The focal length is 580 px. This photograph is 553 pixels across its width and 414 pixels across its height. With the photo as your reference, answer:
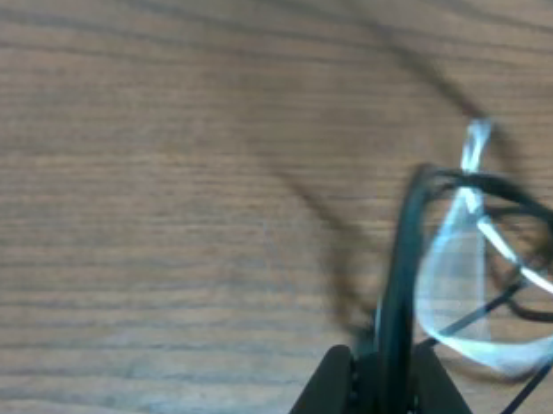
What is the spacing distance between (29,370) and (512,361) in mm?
254

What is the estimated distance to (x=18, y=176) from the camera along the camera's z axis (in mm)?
317

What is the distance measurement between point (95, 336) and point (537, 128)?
272 mm

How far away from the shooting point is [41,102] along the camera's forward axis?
0.320 meters

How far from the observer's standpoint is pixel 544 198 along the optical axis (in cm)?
32.7

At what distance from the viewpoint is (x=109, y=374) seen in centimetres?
31.2

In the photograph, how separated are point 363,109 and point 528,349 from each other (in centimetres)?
16.9

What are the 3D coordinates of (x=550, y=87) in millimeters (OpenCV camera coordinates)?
(169, -74, 332)

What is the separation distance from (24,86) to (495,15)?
26.8 centimetres

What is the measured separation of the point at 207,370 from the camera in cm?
31.4

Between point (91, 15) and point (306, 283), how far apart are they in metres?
0.184

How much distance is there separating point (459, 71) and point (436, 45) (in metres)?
0.021

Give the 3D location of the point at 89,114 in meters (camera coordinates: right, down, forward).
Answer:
(-0.095, -0.049, 0.321)

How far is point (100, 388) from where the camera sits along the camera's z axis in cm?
31.1

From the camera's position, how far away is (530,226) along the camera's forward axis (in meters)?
0.325

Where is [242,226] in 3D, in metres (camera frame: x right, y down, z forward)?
(-0.017, 0.010, 0.319)

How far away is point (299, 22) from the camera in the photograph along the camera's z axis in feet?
1.078

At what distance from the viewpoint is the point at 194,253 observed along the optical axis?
1.042ft
